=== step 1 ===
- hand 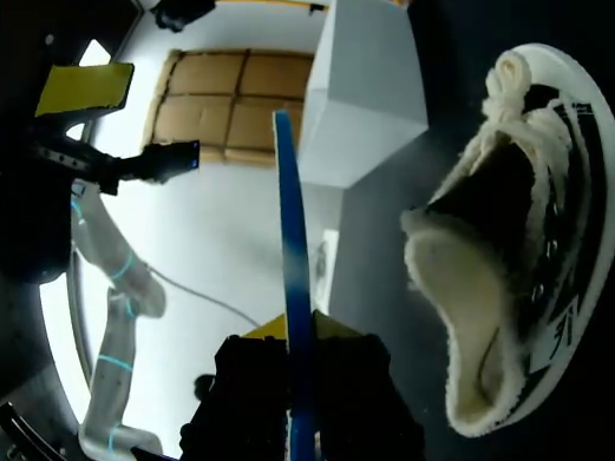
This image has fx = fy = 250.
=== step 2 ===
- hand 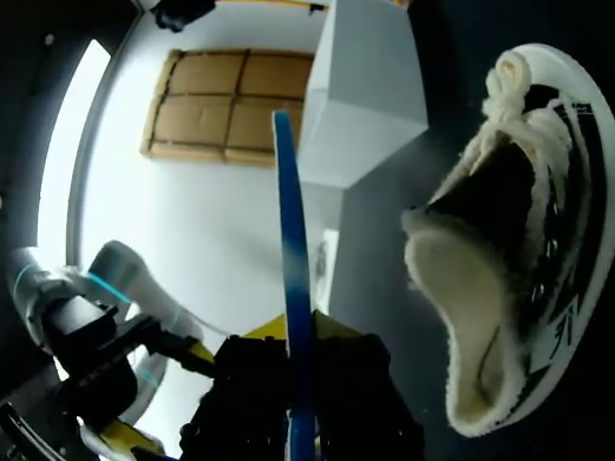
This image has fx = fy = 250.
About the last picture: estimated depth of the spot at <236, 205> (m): 1.4
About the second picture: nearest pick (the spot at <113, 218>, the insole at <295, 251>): insole at <295, 251>
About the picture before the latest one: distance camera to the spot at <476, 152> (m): 0.1
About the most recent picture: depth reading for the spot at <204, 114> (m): 1.3
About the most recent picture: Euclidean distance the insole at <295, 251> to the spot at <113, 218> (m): 1.8
